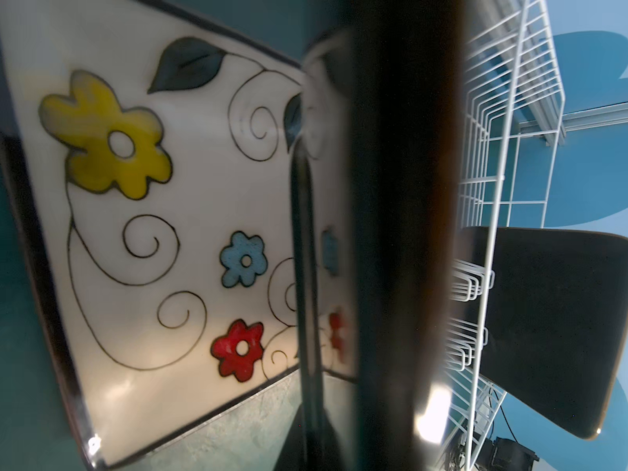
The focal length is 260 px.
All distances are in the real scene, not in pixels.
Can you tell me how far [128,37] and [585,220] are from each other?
3.178ft

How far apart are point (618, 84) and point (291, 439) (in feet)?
2.75

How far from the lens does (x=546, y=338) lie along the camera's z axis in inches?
10.79

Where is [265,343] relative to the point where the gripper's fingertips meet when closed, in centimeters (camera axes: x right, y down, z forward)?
(-4.1, 1.7, 10.5)

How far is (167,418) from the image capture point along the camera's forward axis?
0.504 feet

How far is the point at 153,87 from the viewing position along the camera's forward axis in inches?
5.73

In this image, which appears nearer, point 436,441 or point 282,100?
point 436,441

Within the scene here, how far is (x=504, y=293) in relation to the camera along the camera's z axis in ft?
1.07

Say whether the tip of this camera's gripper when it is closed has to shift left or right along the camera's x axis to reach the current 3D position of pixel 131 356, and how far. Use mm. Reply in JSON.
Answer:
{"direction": "left", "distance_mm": 101}

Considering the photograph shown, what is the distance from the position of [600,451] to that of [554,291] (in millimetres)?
826

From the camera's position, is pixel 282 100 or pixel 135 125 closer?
pixel 135 125

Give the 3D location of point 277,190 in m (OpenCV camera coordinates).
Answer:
(-0.025, -0.028, 0.197)

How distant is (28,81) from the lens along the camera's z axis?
118 millimetres

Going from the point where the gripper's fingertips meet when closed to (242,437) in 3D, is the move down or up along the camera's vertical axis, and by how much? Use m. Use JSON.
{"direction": "down", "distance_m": 0.085}

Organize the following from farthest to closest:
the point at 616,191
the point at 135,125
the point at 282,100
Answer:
the point at 616,191 → the point at 282,100 → the point at 135,125

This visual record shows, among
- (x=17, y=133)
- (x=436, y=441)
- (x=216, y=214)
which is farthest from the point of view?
(x=216, y=214)

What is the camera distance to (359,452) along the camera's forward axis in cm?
6.2

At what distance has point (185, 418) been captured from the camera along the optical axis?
160 mm

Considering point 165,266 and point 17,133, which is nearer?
point 17,133

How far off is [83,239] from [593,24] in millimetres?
608

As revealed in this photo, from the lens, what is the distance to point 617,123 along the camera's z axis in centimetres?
61.9

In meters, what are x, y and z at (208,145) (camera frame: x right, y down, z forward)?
(-0.061, -0.048, 0.166)

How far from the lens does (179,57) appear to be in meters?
0.15

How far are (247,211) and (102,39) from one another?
0.10 meters

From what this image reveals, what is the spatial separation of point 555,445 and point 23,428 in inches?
45.68

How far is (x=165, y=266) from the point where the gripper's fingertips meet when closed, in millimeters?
114

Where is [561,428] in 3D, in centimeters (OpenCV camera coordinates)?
(26.9, 19.4, 24.9)
